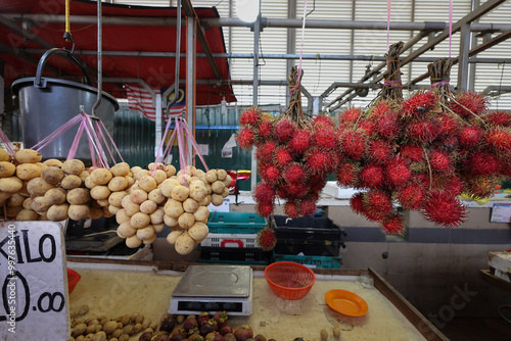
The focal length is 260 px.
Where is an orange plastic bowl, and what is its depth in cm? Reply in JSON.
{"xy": [289, 280], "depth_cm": 94.5}
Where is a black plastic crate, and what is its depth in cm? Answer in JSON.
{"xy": [234, 255], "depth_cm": 120.3}
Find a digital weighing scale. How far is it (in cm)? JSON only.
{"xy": [214, 290], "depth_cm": 76.7}
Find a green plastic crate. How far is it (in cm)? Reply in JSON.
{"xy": [311, 260], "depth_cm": 114.8}
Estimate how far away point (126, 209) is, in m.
0.487
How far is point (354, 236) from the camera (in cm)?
150.4
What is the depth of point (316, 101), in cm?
148.8
